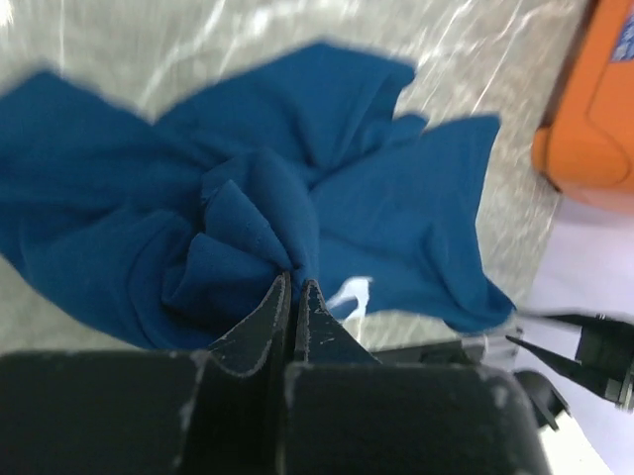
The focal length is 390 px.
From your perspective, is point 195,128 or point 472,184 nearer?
point 195,128

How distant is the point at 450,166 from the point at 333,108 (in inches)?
7.57

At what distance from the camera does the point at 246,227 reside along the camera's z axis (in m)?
0.163

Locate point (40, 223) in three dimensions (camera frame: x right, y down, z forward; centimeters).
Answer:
(-14.2, -0.9, 19.7)

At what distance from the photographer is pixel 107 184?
0.216m

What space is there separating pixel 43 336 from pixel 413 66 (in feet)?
1.124

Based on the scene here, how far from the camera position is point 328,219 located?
327 mm

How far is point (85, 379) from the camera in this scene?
0.032 metres

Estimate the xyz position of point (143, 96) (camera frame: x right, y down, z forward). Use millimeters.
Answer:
(-101, -84, 225)

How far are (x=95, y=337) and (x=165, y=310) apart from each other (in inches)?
3.63

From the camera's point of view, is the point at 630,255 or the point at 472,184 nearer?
the point at 472,184

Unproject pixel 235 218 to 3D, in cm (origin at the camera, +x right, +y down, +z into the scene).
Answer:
(-3.4, -0.9, 16.6)

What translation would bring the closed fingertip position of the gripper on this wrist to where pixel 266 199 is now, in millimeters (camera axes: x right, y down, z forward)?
(-16, -36, 27)

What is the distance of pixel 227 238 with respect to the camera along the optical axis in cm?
16.7

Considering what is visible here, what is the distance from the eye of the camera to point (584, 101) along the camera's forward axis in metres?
0.526

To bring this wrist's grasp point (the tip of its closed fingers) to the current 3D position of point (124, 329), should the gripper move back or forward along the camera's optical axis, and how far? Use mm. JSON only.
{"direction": "forward", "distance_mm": 48}

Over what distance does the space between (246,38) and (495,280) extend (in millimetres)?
551

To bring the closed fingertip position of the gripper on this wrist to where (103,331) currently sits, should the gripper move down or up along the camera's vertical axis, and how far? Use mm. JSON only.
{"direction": "down", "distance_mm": 30}

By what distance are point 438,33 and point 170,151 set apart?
290mm

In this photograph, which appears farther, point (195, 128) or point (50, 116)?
point (195, 128)

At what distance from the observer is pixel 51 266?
0.188 m

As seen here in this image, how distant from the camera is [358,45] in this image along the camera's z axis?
31.5 centimetres

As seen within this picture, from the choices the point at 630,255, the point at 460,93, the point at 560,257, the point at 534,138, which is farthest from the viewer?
the point at 560,257

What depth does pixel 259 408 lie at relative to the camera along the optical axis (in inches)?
2.04

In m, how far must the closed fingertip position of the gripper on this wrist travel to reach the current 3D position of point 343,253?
0.203

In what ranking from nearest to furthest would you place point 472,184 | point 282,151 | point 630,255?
point 282,151
point 472,184
point 630,255

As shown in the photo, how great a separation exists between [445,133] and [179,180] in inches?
11.88
